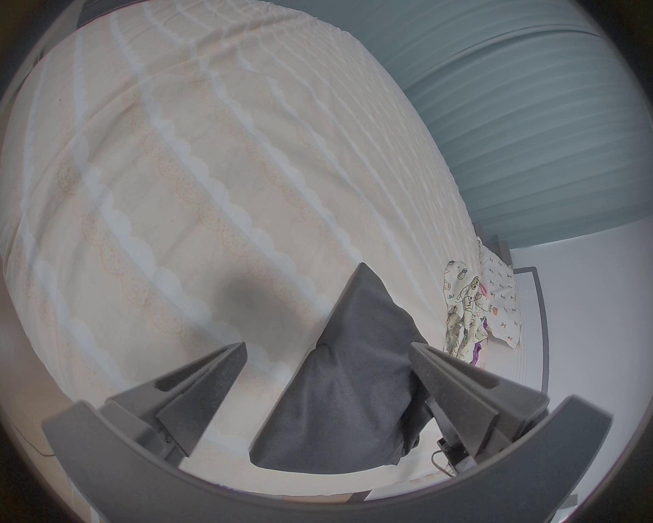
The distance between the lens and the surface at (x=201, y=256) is 115 millimeters.
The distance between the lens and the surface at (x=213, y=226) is 122 millimeters.
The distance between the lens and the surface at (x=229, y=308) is 122 millimeters.
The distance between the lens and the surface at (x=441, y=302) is 391 millimeters.
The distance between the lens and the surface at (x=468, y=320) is 375 millimeters.
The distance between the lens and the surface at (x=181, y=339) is 96 millimeters.
